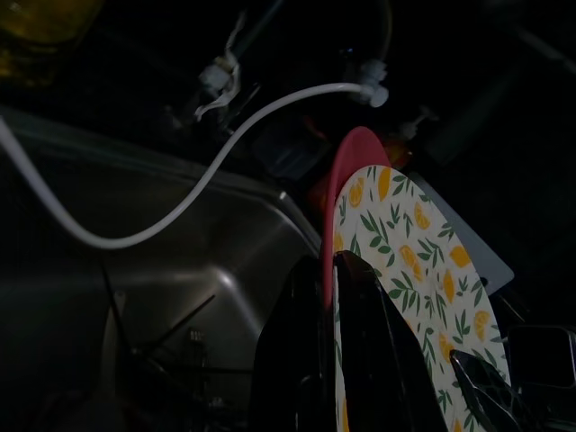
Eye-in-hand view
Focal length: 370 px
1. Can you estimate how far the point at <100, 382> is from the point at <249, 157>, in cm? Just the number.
37.8
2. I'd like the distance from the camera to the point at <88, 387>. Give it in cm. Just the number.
36.4
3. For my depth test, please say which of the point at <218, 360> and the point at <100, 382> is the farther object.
point at <218, 360>
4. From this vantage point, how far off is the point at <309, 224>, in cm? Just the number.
65.5
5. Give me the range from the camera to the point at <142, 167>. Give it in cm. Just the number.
40.9
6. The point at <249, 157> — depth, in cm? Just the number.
60.9
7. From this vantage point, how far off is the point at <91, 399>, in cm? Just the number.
34.8
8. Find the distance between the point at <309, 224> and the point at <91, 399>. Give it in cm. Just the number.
41.2
